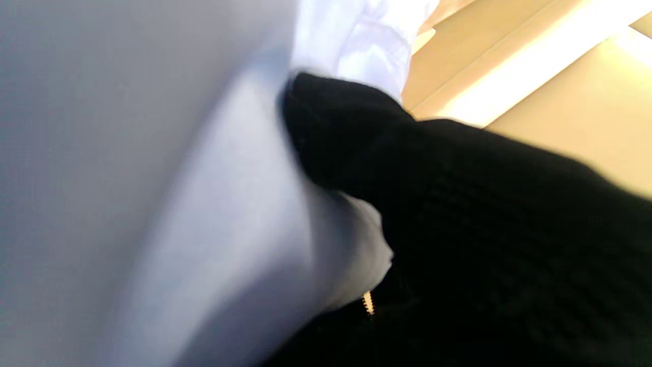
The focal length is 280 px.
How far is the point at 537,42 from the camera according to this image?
1.176ft

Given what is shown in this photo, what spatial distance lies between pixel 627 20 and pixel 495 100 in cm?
19.4

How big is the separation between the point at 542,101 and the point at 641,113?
0.109 meters

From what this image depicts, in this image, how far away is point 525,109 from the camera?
0.368 metres

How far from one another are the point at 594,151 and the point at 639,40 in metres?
0.157

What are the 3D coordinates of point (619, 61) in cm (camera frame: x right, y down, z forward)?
(37.1, -15.5, 34.6)

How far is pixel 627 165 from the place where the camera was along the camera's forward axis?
329mm

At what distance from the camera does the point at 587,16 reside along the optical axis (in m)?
0.352

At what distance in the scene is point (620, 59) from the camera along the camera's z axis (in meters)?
0.346

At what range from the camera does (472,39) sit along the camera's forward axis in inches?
15.08

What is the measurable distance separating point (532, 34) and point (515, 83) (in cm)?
6.7

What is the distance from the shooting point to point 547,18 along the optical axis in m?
0.362

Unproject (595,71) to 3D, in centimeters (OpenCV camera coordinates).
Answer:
(34.5, -14.5, 35.2)

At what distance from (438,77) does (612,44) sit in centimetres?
22.0

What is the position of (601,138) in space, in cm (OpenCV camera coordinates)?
(34.0, -5.6, 34.1)

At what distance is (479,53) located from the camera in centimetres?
37.6

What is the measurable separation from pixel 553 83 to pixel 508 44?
80mm

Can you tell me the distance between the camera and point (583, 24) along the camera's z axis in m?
0.352
